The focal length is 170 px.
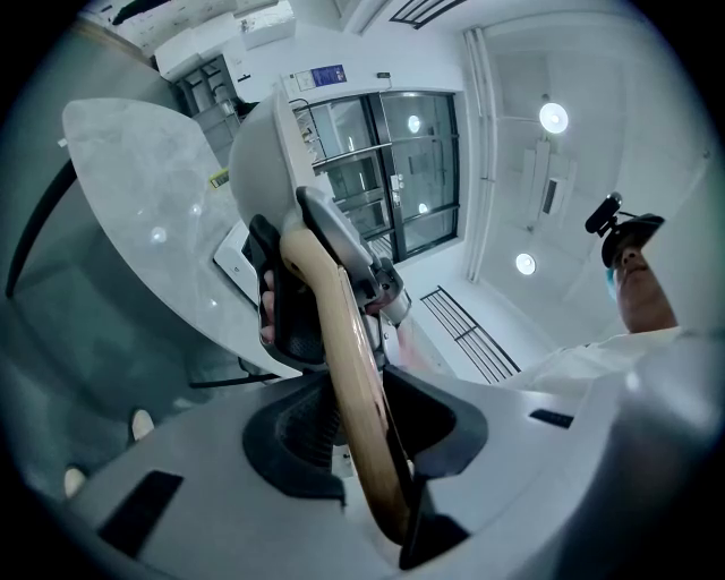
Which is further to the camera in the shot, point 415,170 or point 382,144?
point 415,170

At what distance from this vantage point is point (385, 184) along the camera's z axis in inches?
116.35

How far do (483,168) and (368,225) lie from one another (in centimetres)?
290.0

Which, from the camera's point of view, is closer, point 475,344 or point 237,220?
point 237,220

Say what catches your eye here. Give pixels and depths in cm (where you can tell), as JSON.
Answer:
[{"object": "pan", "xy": [266, 137]}, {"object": "wooden handle", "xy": [351, 385], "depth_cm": 8.2}]

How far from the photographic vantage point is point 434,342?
3.731m

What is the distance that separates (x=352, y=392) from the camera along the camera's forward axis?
0.081 m

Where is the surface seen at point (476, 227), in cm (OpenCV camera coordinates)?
(293.8, -156.3, 378.7)

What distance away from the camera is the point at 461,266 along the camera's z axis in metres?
4.600

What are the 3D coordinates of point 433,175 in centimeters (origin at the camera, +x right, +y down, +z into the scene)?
(157.8, -249.8, 322.5)

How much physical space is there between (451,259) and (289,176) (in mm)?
4908

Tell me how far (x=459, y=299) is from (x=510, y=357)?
6.282ft

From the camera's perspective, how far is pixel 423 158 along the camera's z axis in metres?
2.942

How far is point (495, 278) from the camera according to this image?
3903mm

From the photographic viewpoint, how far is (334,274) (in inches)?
4.10

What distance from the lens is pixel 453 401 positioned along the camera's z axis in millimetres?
60

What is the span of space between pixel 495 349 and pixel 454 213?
3.481 metres

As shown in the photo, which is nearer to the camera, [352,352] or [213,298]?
[352,352]
